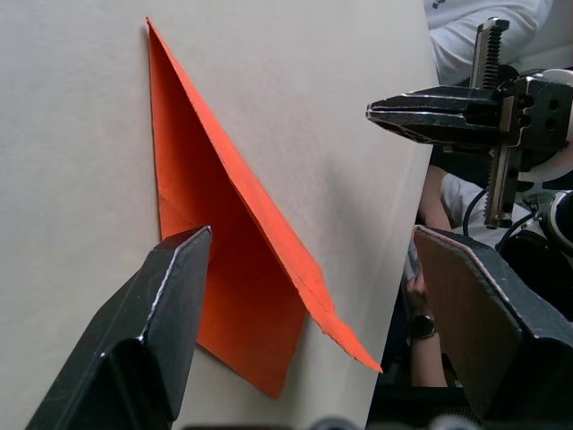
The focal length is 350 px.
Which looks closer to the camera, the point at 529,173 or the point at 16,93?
the point at 16,93

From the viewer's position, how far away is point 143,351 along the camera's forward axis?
0.191 ft

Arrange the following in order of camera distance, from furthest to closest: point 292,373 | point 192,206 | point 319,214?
point 319,214, point 292,373, point 192,206

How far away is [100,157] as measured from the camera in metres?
0.11

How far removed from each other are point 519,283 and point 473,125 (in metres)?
0.15

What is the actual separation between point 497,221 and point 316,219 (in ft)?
0.35

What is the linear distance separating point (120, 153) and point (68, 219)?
0.03 meters

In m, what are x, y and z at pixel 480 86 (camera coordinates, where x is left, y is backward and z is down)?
(-0.124, -0.223, -0.081)

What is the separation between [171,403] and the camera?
0.219 feet

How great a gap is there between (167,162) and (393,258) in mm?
254

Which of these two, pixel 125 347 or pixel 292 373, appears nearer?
pixel 125 347

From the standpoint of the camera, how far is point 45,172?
0.09 meters

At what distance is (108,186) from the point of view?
0.350 feet

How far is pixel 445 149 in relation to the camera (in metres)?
0.20

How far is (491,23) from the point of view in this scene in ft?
0.72

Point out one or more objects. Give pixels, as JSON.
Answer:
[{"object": "person", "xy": [423, 312]}]

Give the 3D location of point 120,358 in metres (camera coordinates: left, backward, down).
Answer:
(0.027, -0.057, 0.024)

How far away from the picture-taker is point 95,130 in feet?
0.35
